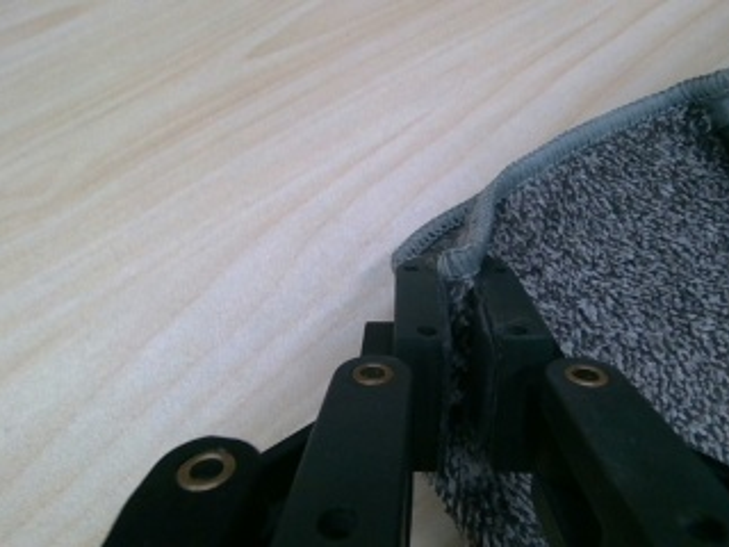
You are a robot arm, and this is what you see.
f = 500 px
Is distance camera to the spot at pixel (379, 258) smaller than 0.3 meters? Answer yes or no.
yes
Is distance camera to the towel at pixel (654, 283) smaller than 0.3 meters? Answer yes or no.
yes
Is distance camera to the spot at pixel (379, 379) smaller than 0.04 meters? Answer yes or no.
no
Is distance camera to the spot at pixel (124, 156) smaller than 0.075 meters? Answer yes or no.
no
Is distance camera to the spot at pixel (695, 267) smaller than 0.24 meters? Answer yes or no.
yes
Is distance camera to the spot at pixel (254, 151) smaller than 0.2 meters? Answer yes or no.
yes
